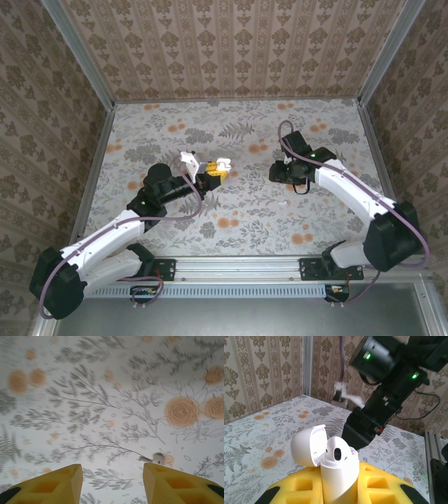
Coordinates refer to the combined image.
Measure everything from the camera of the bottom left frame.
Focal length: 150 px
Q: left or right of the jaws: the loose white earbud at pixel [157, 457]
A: Right
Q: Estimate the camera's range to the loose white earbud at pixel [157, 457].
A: 7.8 inches
